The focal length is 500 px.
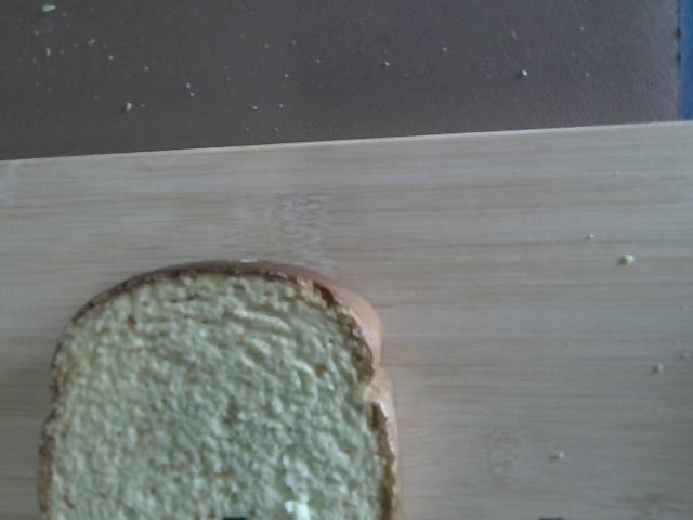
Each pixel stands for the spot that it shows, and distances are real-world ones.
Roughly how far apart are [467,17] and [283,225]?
0.097m

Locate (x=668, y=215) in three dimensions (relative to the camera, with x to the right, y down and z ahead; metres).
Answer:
(0.097, -0.013, 0.151)

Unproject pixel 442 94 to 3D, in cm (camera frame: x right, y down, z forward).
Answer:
(3.3, -5.8, 17.6)

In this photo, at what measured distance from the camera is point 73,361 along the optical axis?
0.153 metres

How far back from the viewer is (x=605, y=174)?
15.3cm

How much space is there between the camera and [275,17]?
18.3cm

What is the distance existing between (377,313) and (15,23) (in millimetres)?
182

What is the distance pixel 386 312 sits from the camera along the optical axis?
0.533 feet

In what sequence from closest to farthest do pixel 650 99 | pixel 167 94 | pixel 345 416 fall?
1. pixel 345 416
2. pixel 650 99
3. pixel 167 94

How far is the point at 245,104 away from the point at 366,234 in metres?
0.069

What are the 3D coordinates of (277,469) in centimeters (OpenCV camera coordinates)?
(-2.1, 6.2, 14.7)

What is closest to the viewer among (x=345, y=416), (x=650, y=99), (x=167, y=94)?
(x=345, y=416)

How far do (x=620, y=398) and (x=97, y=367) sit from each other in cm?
16.1

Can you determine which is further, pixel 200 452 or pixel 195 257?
pixel 195 257

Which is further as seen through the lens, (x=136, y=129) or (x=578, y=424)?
(x=136, y=129)

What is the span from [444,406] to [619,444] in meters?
0.055

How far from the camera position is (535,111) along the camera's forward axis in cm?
17.2

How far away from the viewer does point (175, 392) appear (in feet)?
0.492

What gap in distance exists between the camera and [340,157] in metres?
0.164

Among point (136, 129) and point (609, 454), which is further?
point (136, 129)

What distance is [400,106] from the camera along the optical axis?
178mm

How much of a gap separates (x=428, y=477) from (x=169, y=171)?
13.3 cm

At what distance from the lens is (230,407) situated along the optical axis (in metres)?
0.148
